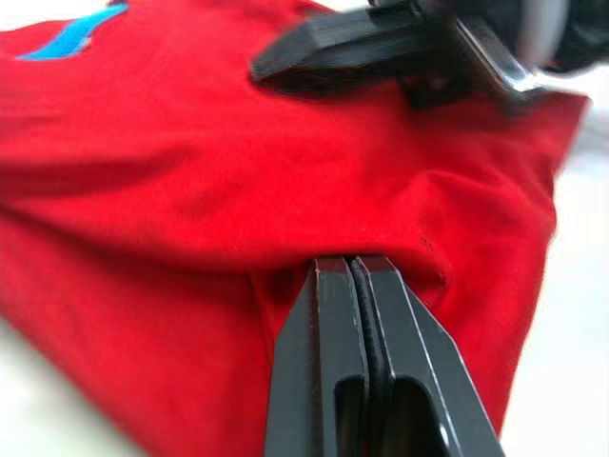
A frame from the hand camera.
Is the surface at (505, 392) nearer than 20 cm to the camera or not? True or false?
True.
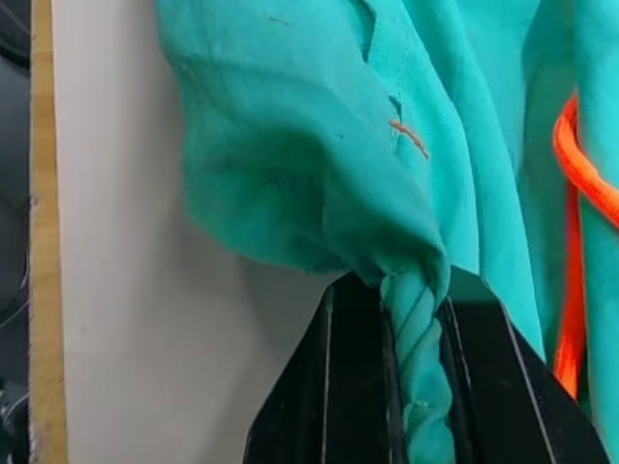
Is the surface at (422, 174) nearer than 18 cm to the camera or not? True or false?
True.
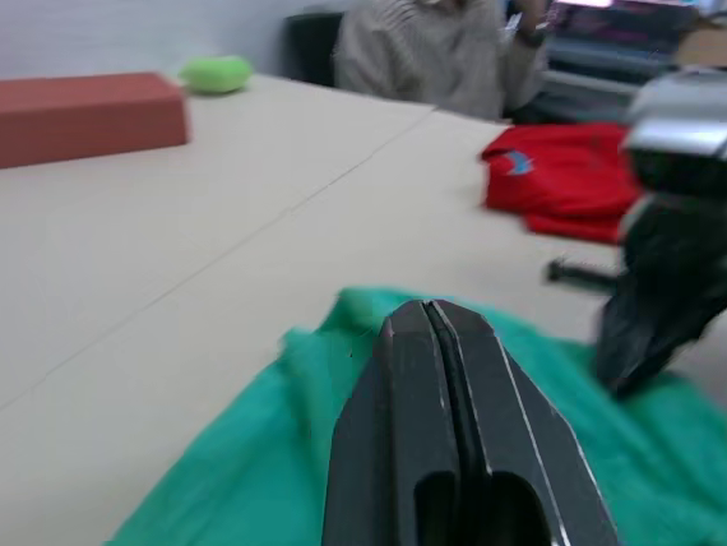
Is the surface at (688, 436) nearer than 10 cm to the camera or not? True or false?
False.
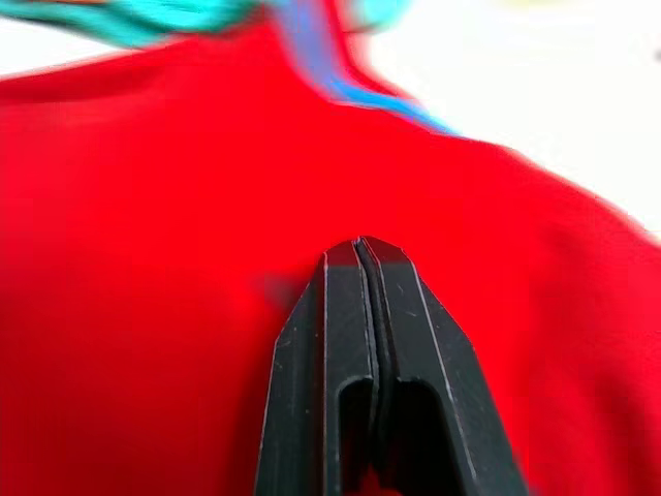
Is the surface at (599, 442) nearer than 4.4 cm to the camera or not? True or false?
False.
